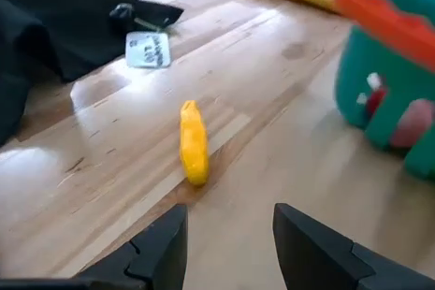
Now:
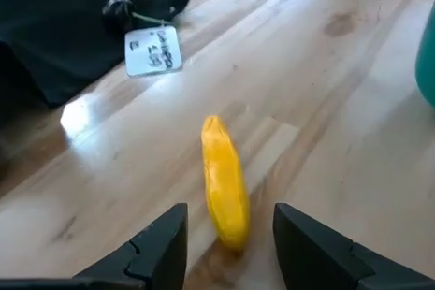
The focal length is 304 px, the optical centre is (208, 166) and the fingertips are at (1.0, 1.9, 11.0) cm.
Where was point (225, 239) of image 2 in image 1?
[191, 179]
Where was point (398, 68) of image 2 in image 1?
[327, 88]
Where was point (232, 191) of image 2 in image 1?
[198, 148]
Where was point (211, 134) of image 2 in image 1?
[188, 112]
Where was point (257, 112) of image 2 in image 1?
[223, 104]
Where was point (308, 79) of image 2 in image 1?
[263, 86]
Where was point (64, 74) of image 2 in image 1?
[76, 58]
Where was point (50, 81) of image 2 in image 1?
[65, 62]
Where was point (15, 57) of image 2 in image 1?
[50, 40]
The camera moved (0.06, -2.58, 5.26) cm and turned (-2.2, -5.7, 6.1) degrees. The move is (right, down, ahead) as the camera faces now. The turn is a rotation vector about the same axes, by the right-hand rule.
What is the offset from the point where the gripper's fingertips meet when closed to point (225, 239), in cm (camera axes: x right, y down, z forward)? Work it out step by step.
In image 1: (191, 179)
Lens distortion: small
Without the rotation = (191, 179) rotated by (2.2, 5.7, -6.1) degrees = (222, 167)
Shift in y = 167 - 239 = -72 px
Pixels from centre = 167 - 166 = 1 px
Depth = (focal length * move down - pixels from centre * move ahead) / shift = (304 * (-2.58) - 1 * 5.26) / (-72) = (-784.32 - 5.26) / (-72) = -789.58 / (-72) = 11.0 cm
Right of the camera = (x - centre x) * depth / focal length = (225 - 208) * 11.0 / 304 = 0.6 cm
Down from the camera = (y - centre y) * depth / focal length = (239 - 166) * 11.0 / 304 = 2.6 cm
Offset = (right, down, depth) - fingertips = (0.6, 2.6, 11.0) - (1.0, 1.9, 11.0) = (-0.4, 0.7, 0.0) cm
Between the fingers? yes
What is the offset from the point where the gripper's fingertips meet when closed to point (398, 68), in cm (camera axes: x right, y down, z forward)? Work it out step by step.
In image 1: (327, 88)
Lens distortion: small
Without the rotation = (327, 88) rotated by (2.2, 5.7, -6.1) degrees = (355, 57)
Shift in x = 355 - 398 = -43 px
Pixels from centre = 355 - 208 = 147 px
Depth = (focal length * move right - pixels from centre * move ahead) / shift = (304 * 0.06 - 147 * 5.26) / (-43) = (18.24 - 773.22) / (-43) = -754.98 / (-43) = 17.6 cm
Right of the camera: about 11.2 cm
Down from the camera: about -5.7 cm
Offset = (right, down, depth) - fingertips = (11.2, -5.7, 17.6) - (1.0, 1.9, 11.0) = (10.2, -7.6, 6.6) cm
Between the fingers? no
